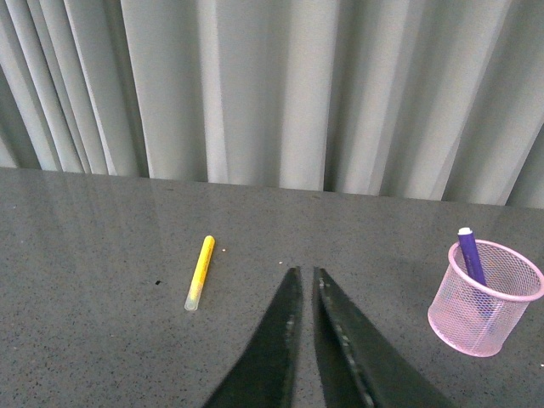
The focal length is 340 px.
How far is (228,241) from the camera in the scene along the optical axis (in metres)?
0.521

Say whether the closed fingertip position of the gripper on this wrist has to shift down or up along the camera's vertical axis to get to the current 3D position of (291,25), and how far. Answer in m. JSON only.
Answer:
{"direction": "up", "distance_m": 0.310}

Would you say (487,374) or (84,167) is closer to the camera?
(487,374)

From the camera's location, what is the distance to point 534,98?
21.53 inches

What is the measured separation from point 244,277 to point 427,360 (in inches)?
9.30

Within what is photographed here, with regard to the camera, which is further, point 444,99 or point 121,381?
point 444,99

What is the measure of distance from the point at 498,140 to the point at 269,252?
46.2 cm

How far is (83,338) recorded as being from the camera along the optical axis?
1.192 ft

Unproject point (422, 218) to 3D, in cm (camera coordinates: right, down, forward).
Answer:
(27.1, 1.6, 61.1)

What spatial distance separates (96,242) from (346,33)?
51.1 cm

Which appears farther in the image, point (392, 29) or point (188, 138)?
point (188, 138)

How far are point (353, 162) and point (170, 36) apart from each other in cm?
38.8

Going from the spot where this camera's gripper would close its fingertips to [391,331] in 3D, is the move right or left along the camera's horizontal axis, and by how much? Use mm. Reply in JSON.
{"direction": "right", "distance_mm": 130}

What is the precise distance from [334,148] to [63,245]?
49.4cm

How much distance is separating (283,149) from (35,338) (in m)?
0.470

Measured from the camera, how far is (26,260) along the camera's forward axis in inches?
18.49

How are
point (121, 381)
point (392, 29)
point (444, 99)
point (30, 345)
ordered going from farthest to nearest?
point (444, 99), point (392, 29), point (30, 345), point (121, 381)

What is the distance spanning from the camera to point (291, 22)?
1.731 ft

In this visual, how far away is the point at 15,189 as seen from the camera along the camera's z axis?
633 mm

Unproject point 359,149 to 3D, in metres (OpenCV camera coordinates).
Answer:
(0.164, -0.111, 0.630)

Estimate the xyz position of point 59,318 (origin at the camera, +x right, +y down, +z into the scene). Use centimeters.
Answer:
(-24.3, 12.5, 38.6)

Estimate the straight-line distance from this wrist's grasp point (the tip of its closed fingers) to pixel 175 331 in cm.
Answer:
32.0

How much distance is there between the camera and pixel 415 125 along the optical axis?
63.4cm

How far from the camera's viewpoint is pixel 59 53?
0.548 metres

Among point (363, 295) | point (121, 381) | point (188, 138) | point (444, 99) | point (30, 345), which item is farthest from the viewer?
point (188, 138)

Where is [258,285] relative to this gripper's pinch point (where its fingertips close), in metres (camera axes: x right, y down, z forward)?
(-0.026, 0.078, 0.343)

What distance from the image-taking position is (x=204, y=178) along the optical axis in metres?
0.728
